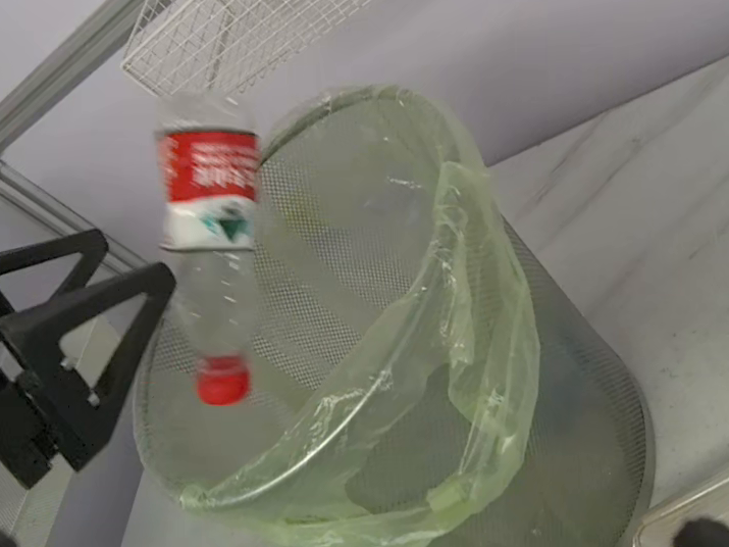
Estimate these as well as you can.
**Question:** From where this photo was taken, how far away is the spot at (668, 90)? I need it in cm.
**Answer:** Roughly 66.0 centimetres.

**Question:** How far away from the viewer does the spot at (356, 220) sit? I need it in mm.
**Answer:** It's 547 millimetres away.

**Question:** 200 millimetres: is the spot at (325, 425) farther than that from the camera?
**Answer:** yes

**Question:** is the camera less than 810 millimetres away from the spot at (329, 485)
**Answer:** yes

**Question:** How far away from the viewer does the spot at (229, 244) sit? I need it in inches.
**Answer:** About 15.0 inches.

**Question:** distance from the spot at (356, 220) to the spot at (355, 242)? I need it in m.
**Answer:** roughly 0.019 metres

